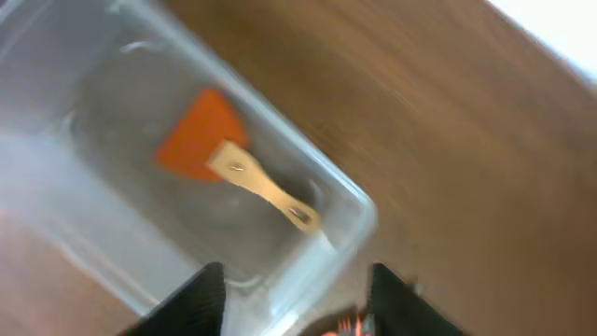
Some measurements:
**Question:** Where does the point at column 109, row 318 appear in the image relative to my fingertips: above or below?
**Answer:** The point at column 109, row 318 appears below the fingertips in the image.

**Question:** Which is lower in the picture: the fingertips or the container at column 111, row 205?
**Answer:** The fingertips are lower in the picture.

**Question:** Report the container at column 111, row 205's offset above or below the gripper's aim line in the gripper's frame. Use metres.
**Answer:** Go 0.102 metres down.

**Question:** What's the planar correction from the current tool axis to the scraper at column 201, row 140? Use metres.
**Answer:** Go 0.102 metres left and 0.037 metres down.

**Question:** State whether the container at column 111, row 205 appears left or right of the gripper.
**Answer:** Easy: left.

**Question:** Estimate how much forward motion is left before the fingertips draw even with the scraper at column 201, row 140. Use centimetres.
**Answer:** Still 23.3 centimetres.

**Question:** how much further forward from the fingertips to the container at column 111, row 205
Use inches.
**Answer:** 8.1 inches ahead.

